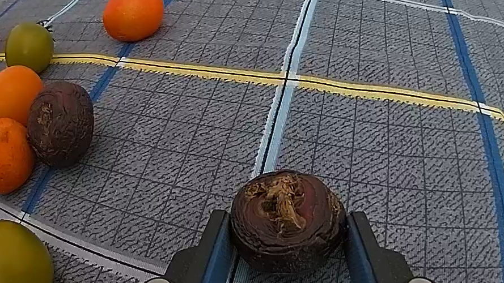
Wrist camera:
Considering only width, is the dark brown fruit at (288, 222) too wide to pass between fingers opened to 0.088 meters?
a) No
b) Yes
a
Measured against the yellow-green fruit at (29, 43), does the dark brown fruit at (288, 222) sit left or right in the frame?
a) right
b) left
a
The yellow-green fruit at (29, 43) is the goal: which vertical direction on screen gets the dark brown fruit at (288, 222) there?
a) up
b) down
a
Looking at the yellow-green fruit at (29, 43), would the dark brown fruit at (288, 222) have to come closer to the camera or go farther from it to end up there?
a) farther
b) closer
a
